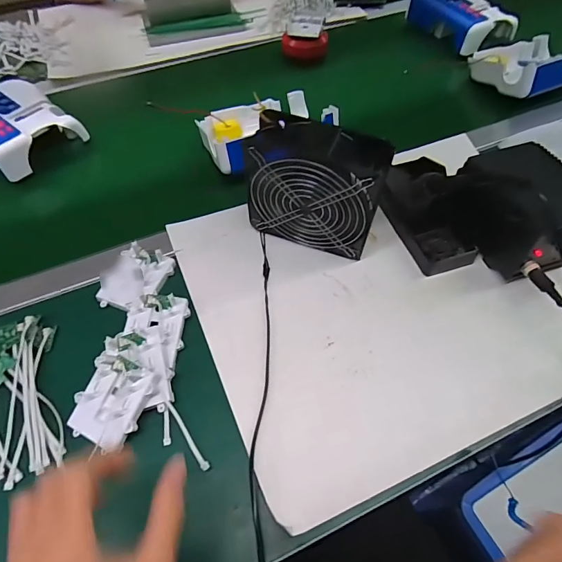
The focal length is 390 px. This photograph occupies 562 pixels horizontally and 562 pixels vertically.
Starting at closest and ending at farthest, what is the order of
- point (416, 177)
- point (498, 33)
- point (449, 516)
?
point (416, 177)
point (449, 516)
point (498, 33)

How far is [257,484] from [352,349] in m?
0.17

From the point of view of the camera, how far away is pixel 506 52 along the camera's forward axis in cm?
69.5

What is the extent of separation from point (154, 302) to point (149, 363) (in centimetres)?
7.1

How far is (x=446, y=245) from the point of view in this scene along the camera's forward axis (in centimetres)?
48.5

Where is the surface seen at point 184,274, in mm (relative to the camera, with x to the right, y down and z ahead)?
(-119, -8, 479)

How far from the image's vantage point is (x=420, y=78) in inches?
32.07

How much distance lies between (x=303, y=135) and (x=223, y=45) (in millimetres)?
453

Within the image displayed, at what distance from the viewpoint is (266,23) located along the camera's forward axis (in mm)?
796

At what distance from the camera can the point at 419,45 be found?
79.6 cm

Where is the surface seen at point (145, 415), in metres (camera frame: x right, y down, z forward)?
(-0.132, 0.132, 0.377)

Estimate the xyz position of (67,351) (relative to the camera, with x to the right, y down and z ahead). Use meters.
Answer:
(-0.234, 0.078, 0.423)

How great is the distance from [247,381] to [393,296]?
0.658 ft

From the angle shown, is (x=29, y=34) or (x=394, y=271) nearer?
(x=394, y=271)

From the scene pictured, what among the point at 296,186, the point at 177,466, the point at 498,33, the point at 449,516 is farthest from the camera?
the point at 498,33

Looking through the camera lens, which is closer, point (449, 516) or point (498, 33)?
point (449, 516)

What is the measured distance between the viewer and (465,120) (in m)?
0.73

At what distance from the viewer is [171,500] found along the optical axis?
0.24 m

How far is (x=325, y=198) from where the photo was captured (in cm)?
41.6

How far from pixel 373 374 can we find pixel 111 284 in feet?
1.04

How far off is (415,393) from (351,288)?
0.460 feet

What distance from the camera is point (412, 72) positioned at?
825 mm

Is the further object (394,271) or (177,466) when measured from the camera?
(394,271)
